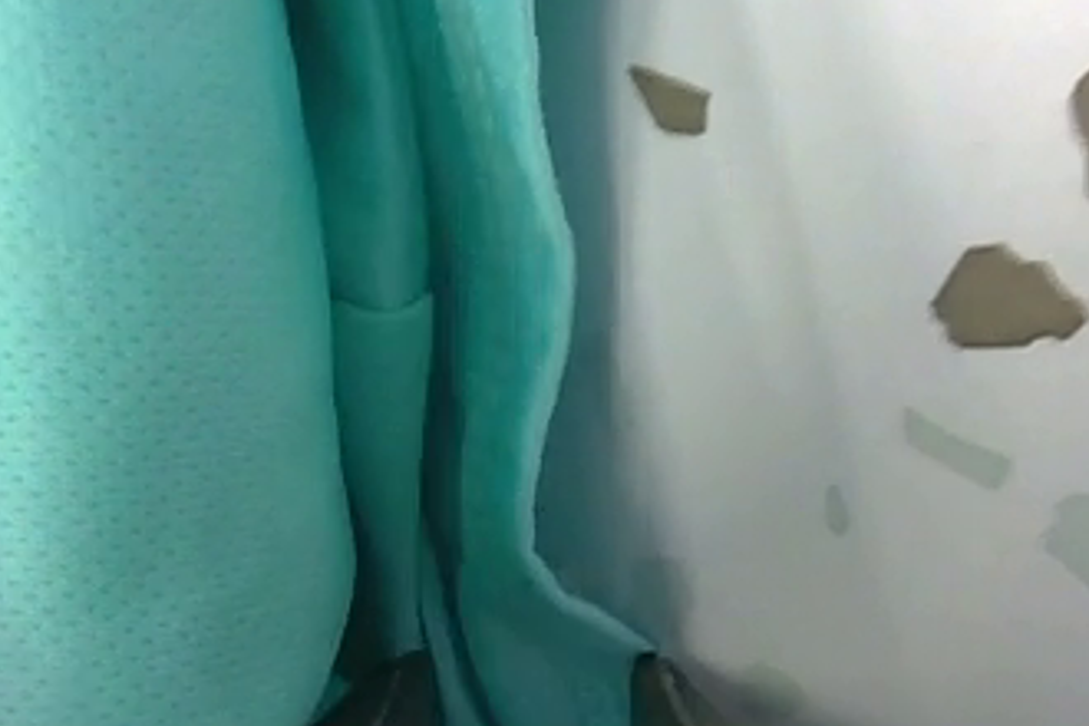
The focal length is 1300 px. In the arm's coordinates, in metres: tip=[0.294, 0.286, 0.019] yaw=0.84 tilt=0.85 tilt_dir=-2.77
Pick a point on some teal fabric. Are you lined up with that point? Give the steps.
Teal fabric: pixel (160, 41)
Spot straight below the gripper: (528, 687)
Error right in the image ≈ -0.019 m
Error up in the image ≈ 0.071 m
Image right, in the arm's axes = (cos(yaw), sin(yaw)) = (cos(0.84), sin(0.84)) = (0.667, 0.745)
Image up, in the arm's axes = (-sin(yaw), cos(yaw)) = (-0.745, 0.667)
Move = error right × image right + error up × image up = -0.019 × (0.667, 0.745) + 0.071 × (-0.745, 0.667) = (-0.066, 0.033) m
Goal = tip + move = (0.294, 0.286) + (-0.066, 0.033) = (0.228, 0.319) m
Distance to move = √((-0.066)² + 0.033²) = 0.074 m
Lined up (within 0.02 m)? 0.074 ≥ 0.02, so no
